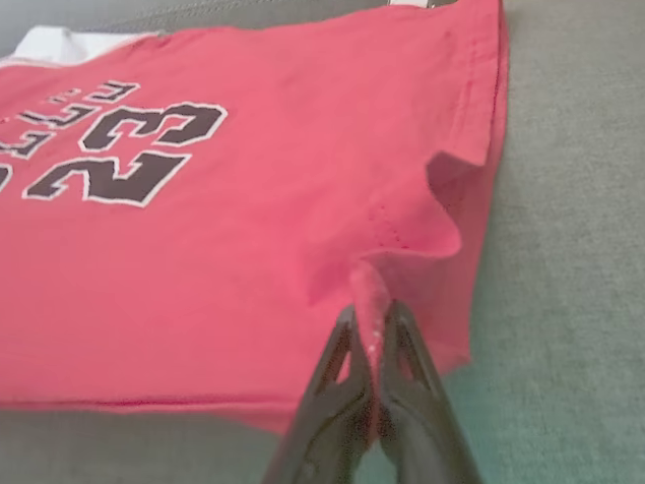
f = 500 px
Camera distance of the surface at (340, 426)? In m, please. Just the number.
0.074
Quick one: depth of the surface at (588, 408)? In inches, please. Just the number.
5.7
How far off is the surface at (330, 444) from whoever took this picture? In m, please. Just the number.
0.070
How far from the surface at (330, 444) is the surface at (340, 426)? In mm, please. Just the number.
4
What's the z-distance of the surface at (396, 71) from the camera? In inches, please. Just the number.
10.4
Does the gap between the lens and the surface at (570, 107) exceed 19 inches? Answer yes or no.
no
